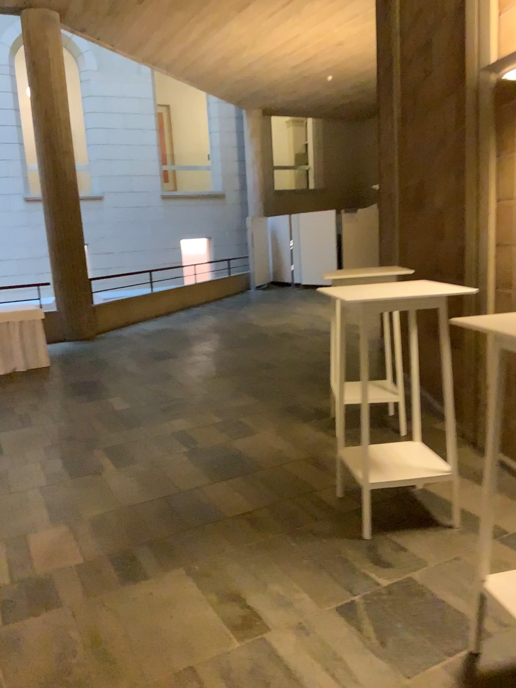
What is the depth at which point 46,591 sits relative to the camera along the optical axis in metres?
2.49

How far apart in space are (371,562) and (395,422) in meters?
1.76

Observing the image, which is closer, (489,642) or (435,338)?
(489,642)

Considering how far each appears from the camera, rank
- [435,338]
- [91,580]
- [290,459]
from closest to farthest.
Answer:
[91,580], [290,459], [435,338]

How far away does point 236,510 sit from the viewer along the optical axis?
3.09 m

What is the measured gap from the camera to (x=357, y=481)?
2.78 metres

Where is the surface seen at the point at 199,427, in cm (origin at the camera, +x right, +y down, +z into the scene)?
(-45, 70, 444)

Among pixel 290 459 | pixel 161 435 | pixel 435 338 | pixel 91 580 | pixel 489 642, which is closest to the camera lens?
pixel 489 642

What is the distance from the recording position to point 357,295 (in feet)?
8.97

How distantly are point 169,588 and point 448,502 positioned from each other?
57.1 inches

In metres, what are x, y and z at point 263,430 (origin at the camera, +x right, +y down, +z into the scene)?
(0.05, 0.70, 4.28)

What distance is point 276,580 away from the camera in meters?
2.44

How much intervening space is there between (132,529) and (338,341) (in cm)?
146

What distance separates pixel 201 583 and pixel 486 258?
2518 mm

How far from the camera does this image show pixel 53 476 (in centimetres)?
372

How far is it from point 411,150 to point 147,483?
3426 millimetres

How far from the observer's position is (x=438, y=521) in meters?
2.83

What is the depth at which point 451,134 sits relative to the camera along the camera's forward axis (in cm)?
403

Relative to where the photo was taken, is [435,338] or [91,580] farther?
[435,338]

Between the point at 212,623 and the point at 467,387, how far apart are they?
8.29 ft

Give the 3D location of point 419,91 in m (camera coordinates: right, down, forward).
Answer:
(1.26, -1.91, 4.46)

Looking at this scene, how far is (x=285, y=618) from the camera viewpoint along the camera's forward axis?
7.20 feet

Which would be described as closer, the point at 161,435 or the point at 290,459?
the point at 290,459
